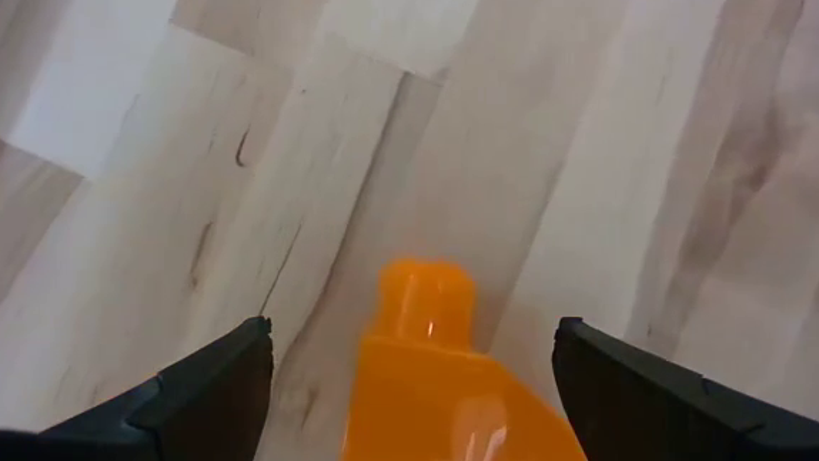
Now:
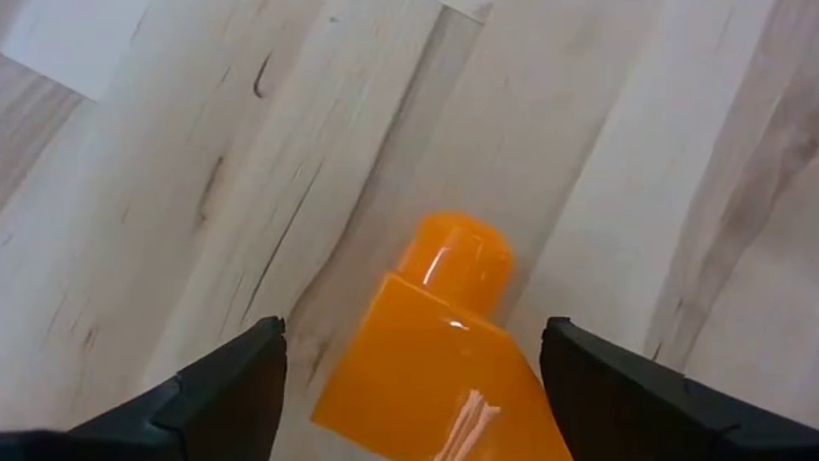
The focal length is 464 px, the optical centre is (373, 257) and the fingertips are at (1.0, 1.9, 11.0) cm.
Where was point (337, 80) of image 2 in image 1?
[311, 145]
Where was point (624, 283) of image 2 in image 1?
[594, 313]
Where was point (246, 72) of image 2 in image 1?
[227, 144]
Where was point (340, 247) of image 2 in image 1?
[325, 296]
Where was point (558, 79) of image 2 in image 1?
[515, 128]
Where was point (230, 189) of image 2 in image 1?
[218, 253]
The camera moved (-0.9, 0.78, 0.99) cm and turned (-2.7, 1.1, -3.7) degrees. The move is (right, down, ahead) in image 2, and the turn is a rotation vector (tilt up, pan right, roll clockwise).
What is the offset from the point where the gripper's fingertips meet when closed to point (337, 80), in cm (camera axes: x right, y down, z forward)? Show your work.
Same point in image 1: (311, 145)
Lens distortion: small
Without the rotation = (311, 145) rotated by (2.7, -1.1, 3.7) degrees = (309, 117)
Disparity in y = 117 − 80 = 37 px
Pixels from centre = 117 − 257 = -140 px
Depth = (focal length × move down − pixels from centre × move ahead) ÷ disparity = (464 × 0.78 − (-140) × 0.99) ÷ 37 = (361.92 − (-138.6)) ÷ 37 = 500.52 ÷ 37 = 13.5 cm
Right of the camera = (x − centre x) × depth ÷ focal length = (337 − 373) × 13.5 ÷ 464 = -1.0 cm
Down from the camera = (y − centre y) × depth ÷ focal length = (80 − 257) × 13.5 ÷ 464 = -5.1 cm
Offset = (right, down, depth) − fingertips = (-1.0, -5.1, 13.5) − (1.0, 1.9, 11.0) = (-2.0, -7.0, 2.5) cm
Between the fingers? no
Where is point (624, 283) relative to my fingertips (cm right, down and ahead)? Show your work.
Same point in image 1: (594, 313)
Lens distortion: small
Without the rotation = (594, 313) rotated by (2.7, -1.1, 3.7) degrees = (579, 304)
Disparity in x = 579 − 624 = -45 px
Pixels from centre = 579 − 373 = 206 px
Depth = (focal length × move right − pixels from centre × move ahead) ÷ disparity = (464 × (-0.9) − 206 × 0.99) ÷ (-45) = (-417.6 − 203.94) ÷ (-45) = -621.54 ÷ (-45) = 13.8 cm
Right of the camera = (x − centre x) × depth ÷ focal length = (624 − 373) × 13.8 ÷ 464 = 7.5 cm
Down from the camera = (y − centre y) × depth ÷ focal length = (283 − 257) × 13.8 ÷ 464 = 0.8 cm
Offset = (right, down, depth) − fingertips = (7.5, 0.8, 13.8) − (1.0, 1.9, 11.0) = (6.5, -1.1, 2.8) cm
Between the fingers? no
